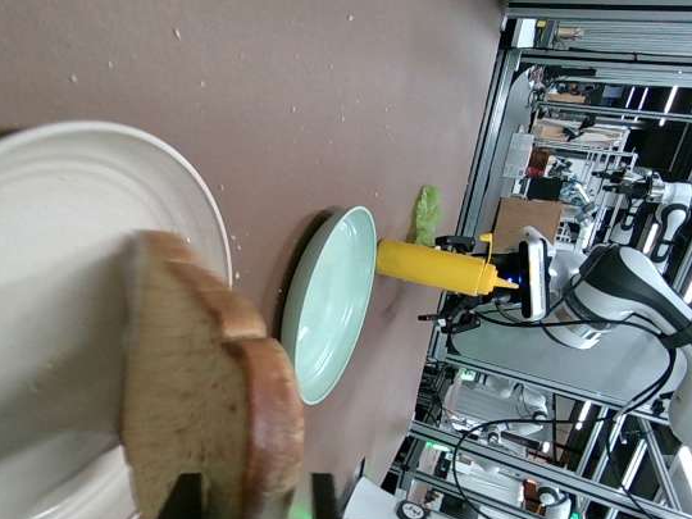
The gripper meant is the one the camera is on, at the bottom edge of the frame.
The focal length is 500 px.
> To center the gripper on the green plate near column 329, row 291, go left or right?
Right, judging by the image.
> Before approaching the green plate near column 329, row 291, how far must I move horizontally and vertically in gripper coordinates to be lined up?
It's 5.5 cm to the right and 5.3 cm up.
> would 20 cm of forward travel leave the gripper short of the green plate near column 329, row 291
Yep.
